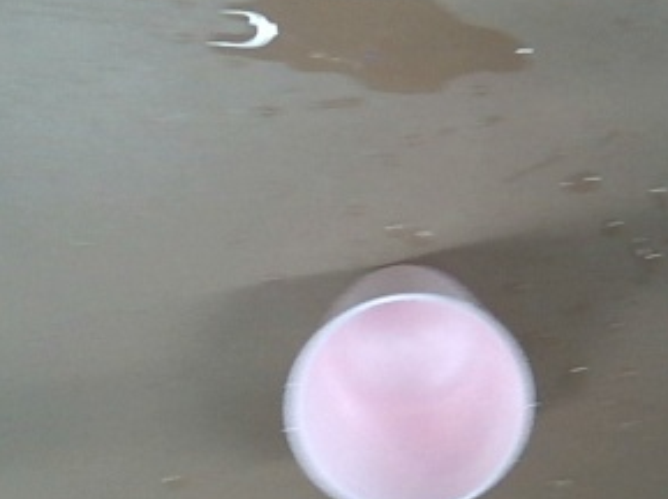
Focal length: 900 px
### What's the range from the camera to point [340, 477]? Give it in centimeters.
I'd say 29.9 cm.

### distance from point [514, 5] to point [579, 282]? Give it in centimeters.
About 11.3 cm.

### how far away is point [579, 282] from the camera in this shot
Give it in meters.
0.357 m.

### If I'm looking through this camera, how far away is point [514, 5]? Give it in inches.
Close to 13.2 in.

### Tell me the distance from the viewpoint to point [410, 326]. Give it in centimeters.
It's roughly 36.2 cm from the lens.

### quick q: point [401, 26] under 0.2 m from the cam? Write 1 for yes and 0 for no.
0

